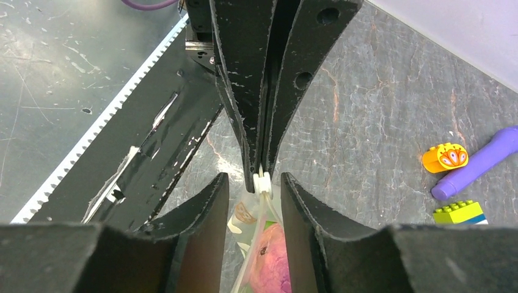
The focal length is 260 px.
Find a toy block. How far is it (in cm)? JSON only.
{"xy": [463, 212], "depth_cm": 40.2}
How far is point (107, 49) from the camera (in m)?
0.373
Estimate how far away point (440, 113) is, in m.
0.492
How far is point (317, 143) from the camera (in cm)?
41.2
